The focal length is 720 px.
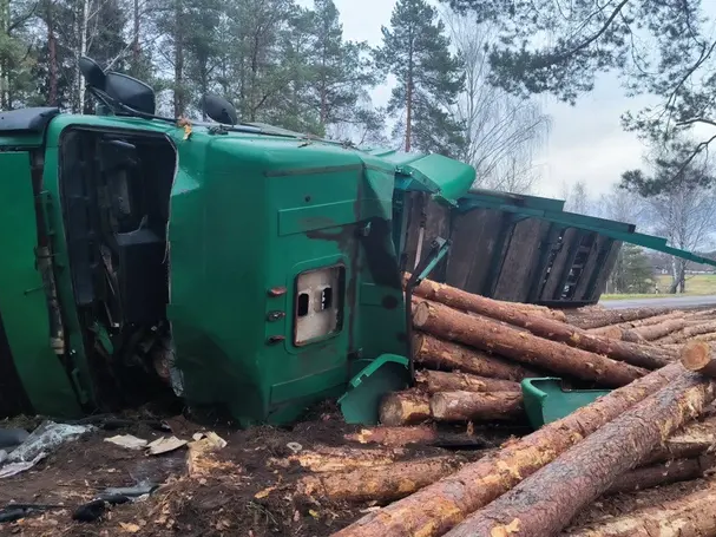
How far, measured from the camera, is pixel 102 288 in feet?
13.3

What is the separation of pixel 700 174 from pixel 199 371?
1527cm

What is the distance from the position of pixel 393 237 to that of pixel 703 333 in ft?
18.1

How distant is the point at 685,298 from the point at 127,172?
20998 millimetres

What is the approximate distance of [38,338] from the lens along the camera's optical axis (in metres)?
3.95

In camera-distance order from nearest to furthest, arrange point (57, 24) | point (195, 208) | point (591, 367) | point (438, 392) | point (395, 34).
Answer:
1. point (195, 208)
2. point (438, 392)
3. point (591, 367)
4. point (57, 24)
5. point (395, 34)

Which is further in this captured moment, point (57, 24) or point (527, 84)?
point (57, 24)

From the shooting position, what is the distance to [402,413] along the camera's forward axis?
4.28 metres

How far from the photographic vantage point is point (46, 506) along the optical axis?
9.60 feet

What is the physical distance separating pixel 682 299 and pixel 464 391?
17403 millimetres

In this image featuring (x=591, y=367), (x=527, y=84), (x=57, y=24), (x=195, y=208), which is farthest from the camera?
(x=57, y=24)

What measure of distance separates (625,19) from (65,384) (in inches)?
421

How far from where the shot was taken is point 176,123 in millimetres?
4077

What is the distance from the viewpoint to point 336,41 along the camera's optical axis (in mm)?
23783

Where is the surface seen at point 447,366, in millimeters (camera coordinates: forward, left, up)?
(4959, -621, -678)

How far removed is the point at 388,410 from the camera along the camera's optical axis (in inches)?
172

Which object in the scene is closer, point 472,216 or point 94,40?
point 472,216

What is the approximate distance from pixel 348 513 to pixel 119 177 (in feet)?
7.52

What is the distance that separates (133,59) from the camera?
60.3ft

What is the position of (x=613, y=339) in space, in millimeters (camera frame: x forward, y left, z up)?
(6155, -2201, -609)

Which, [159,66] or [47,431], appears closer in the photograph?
[47,431]

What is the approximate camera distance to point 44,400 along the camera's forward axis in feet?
13.8

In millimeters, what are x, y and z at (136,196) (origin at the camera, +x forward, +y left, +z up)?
(4179, 1293, 419)
